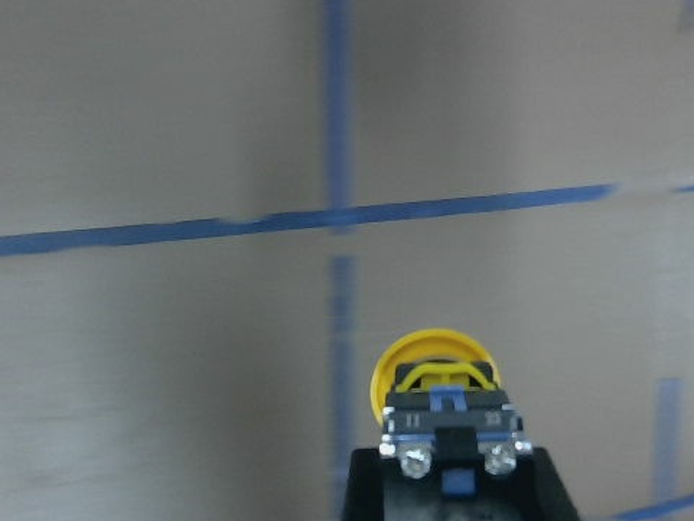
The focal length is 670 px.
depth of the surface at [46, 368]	0.34 m
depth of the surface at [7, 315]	0.34 m
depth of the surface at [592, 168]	0.38 m
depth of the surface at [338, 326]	0.37 m
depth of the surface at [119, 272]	0.34 m
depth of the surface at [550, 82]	0.37 m
